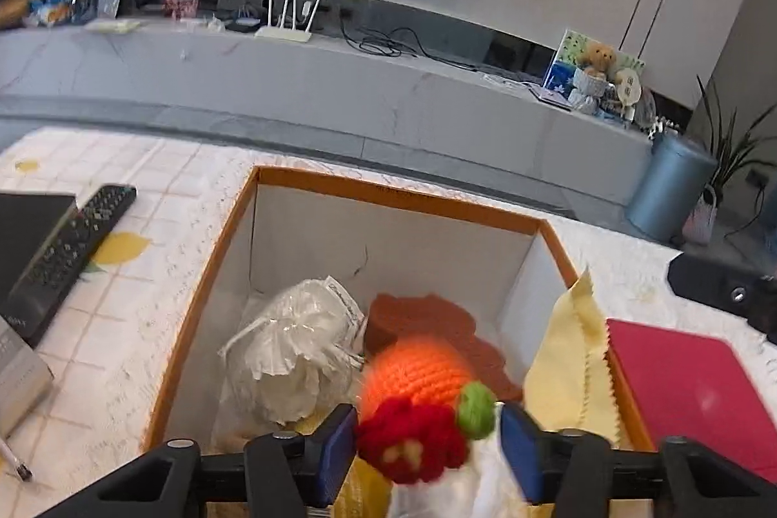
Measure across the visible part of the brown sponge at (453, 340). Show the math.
Actual size: about 8.7 cm
Endpoints: (370, 317), (502, 355)
Size in the image = sqrt((502 - 370)^2 + (355 - 317)^2) = 137 px
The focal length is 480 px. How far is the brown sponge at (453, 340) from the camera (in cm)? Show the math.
Depth = focal length * actual size / size in the image = 480 * 8.7 / 137 = 30.5 cm
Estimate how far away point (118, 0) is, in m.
1.277
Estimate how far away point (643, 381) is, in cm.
22.3
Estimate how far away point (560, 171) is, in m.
1.705
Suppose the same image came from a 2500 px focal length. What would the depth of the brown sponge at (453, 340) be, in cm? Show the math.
Depth = focal length * actual size / size in the image = 2500 * 8.7 / 137 = 158.8 cm
